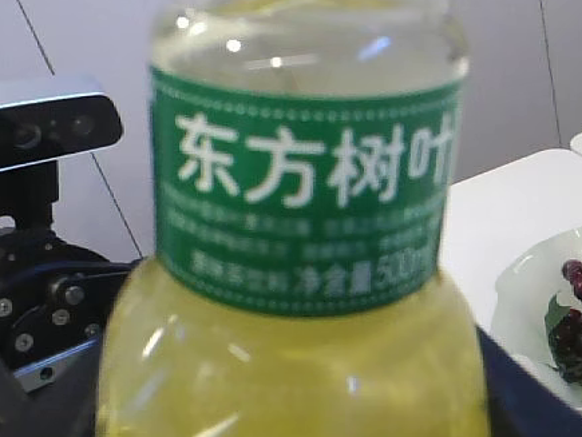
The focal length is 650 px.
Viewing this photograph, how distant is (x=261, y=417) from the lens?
7.5 cm

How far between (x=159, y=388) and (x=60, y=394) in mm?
18

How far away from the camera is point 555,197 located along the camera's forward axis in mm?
746

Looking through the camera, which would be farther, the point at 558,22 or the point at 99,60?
the point at 558,22

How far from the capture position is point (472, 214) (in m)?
0.77

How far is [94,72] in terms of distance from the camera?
1107mm

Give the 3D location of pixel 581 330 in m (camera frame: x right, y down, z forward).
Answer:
(0.218, 0.084, 0.498)

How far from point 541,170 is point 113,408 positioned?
31.51 inches

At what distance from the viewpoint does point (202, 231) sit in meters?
0.08

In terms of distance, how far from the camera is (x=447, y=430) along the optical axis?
84 millimetres

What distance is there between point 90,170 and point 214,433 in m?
1.17

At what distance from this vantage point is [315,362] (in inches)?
3.03

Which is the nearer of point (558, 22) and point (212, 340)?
point (212, 340)

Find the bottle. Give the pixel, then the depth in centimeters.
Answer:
(292, 405), 7.5 centimeters

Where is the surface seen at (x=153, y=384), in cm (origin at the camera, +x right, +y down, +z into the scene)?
(-1.7, 2.0, 8.1)

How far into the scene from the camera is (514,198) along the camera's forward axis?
2.524 ft

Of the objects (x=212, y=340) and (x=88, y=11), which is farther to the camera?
(x=88, y=11)
